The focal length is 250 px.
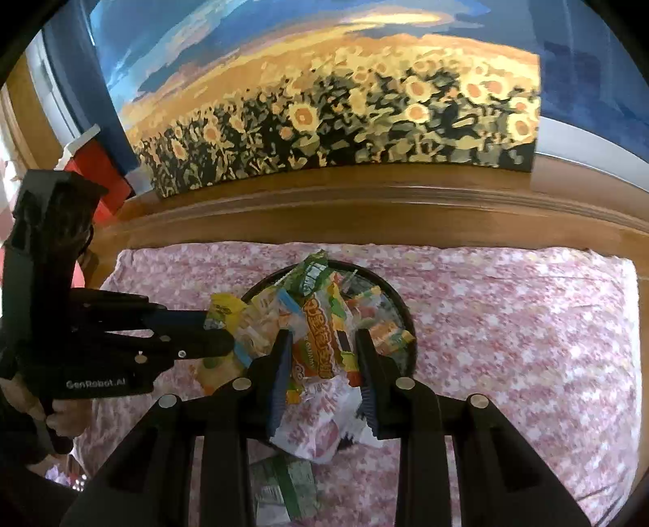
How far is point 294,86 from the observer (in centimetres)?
17.3

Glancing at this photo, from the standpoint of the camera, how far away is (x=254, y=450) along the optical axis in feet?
0.523

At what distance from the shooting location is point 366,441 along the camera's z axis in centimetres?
12.9

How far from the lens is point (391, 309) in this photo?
202 millimetres

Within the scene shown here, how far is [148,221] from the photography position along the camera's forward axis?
311 mm

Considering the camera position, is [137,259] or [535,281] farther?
[137,259]

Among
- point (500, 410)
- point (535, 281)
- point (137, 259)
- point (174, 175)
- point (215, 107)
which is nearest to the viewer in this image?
point (500, 410)

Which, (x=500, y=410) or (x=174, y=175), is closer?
(x=500, y=410)

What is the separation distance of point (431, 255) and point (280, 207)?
0.149 meters

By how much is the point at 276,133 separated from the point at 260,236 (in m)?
0.114

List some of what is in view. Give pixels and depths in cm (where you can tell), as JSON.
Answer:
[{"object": "tray", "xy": [403, 320], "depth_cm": 19.1}, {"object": "yellow packet", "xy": [223, 308], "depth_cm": 16.3}, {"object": "orange packet", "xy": [320, 345], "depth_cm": 10.3}, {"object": "green packet", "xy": [284, 487]}]

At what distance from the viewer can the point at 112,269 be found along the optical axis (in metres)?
0.434

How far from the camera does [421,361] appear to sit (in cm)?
17.7

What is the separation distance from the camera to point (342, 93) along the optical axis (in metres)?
0.171

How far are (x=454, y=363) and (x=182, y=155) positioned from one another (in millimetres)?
367

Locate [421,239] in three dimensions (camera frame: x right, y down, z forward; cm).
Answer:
(8.9, -2.9, 21.6)

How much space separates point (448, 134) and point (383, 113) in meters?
0.059

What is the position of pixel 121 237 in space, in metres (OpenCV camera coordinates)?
(-0.398, -0.066, 0.365)
